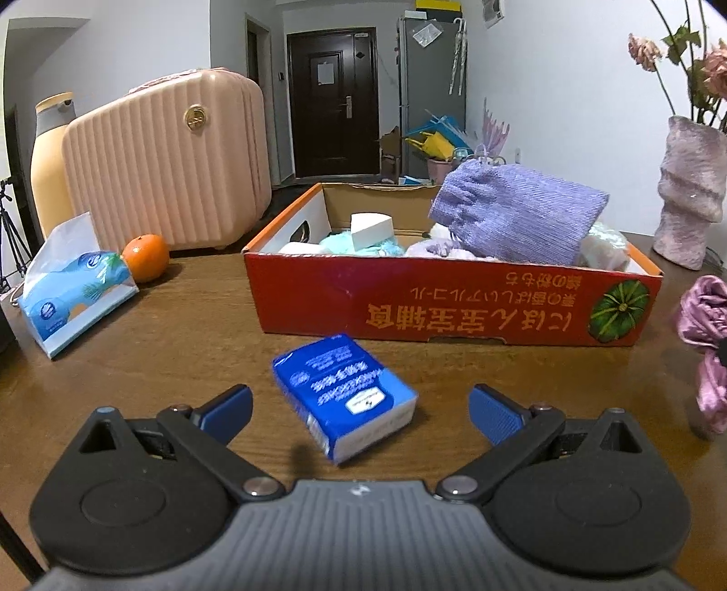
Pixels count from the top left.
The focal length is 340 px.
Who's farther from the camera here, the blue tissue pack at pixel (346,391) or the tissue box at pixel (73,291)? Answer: The tissue box
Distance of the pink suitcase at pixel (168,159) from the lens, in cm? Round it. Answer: Approximately 34 centimetres
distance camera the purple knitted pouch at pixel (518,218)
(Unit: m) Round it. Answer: Approximately 0.23 metres
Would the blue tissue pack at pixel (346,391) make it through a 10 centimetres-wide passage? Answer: Yes
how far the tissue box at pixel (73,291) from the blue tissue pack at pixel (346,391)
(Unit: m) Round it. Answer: Approximately 0.29 metres
